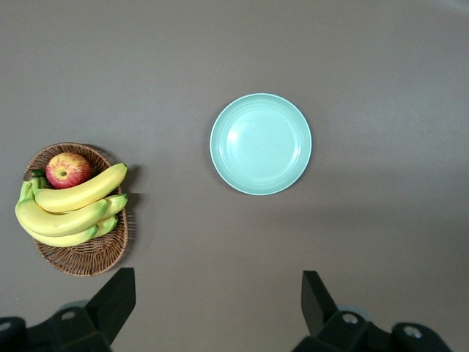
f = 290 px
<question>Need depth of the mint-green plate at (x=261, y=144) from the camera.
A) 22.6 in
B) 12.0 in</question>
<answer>A</answer>
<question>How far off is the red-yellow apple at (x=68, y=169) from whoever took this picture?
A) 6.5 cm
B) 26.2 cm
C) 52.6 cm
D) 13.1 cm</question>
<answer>C</answer>
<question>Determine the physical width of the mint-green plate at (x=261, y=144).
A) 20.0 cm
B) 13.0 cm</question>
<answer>A</answer>
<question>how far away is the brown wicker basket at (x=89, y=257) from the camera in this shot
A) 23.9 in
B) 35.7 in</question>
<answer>A</answer>
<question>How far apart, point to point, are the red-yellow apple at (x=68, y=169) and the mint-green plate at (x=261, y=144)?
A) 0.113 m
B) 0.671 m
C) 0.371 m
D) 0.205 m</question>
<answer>C</answer>
